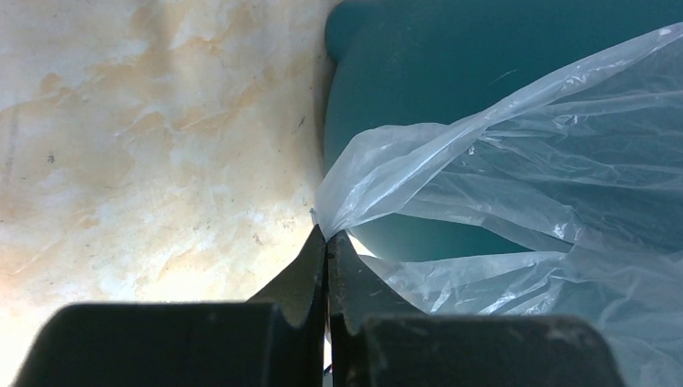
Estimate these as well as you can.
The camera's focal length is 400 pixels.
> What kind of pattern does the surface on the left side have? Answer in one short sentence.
It has a marble-like pattern of tan and orange-beige blotches on a pale cream background.
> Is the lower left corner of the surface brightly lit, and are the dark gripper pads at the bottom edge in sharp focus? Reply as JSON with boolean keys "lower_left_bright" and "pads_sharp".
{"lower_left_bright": true, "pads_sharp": false}
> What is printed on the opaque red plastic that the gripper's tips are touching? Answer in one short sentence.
The plastic at the gripper's tips is not opaque red but clear and whitish, and no print is visible on it.
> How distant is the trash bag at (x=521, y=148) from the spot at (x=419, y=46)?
about 59 mm
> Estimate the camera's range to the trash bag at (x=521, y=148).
about 148 mm
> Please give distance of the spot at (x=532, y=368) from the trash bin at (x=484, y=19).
about 149 mm
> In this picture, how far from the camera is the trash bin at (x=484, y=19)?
about 150 mm
